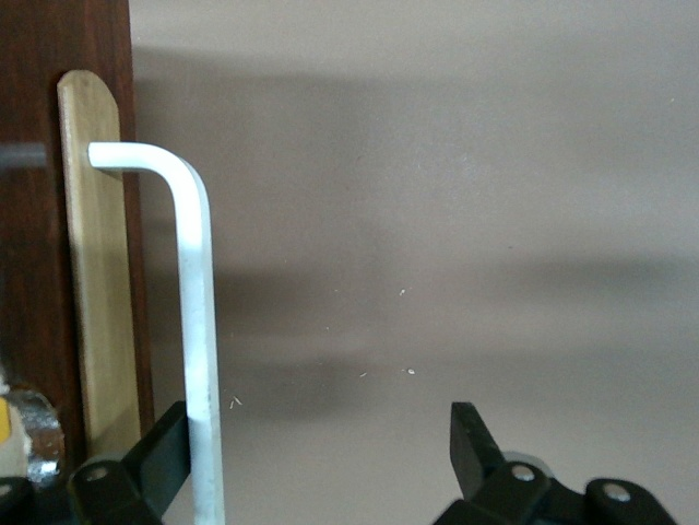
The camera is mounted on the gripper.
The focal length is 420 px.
To center the white handle near column 107, row 155 on the tool axis, the gripper moves 6.7 cm left and 10.0 cm up.
